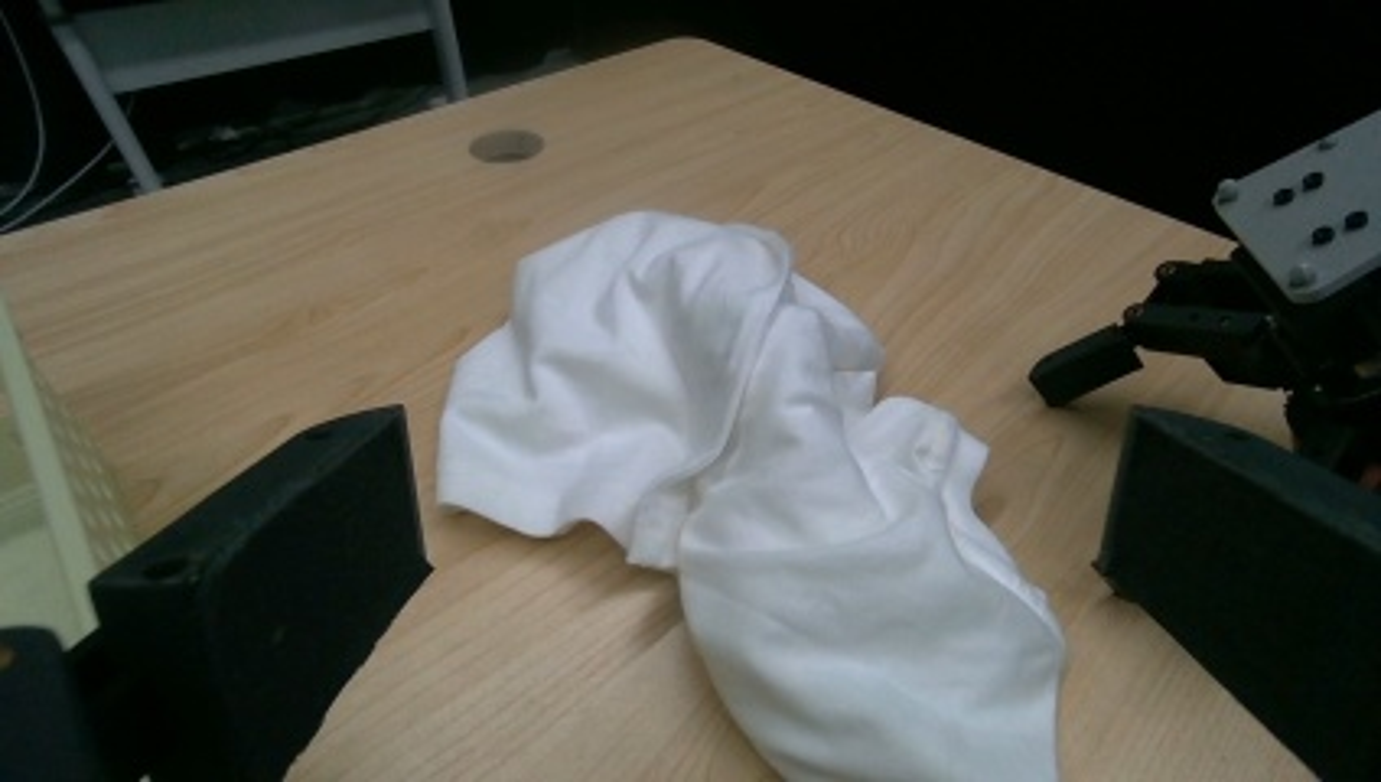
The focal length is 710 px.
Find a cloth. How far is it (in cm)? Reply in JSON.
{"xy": [767, 490], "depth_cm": 21.3}
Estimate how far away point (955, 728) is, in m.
0.192
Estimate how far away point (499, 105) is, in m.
0.525
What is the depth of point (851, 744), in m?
0.185
